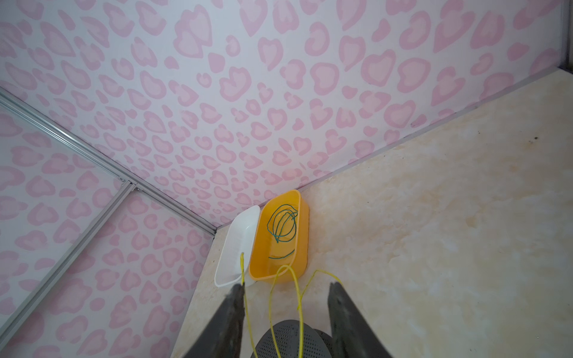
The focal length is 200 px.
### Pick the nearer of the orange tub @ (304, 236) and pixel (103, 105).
the orange tub @ (304, 236)

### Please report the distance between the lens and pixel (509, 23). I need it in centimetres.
37.7 cm

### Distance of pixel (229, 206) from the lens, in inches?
34.6 in

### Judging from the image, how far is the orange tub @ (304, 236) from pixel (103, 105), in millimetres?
713 mm

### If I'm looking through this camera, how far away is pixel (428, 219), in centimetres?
38.4 cm

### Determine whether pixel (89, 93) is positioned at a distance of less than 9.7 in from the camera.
no

